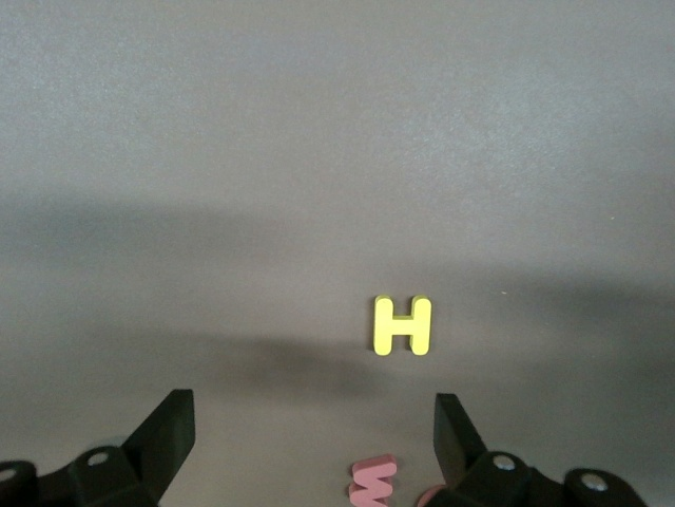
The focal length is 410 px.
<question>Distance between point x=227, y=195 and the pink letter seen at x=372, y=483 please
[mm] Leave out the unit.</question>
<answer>180</answer>
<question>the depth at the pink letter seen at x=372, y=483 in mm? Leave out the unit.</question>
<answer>233</answer>
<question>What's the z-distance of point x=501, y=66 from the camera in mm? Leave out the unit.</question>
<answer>202</answer>
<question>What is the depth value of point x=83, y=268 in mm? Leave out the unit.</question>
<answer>210</answer>
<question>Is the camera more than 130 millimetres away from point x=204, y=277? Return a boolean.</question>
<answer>true</answer>
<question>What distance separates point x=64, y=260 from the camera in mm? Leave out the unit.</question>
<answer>209</answer>
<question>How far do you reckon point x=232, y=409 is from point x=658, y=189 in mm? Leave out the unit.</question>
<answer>260</answer>
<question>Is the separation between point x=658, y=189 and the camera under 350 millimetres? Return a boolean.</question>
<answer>true</answer>
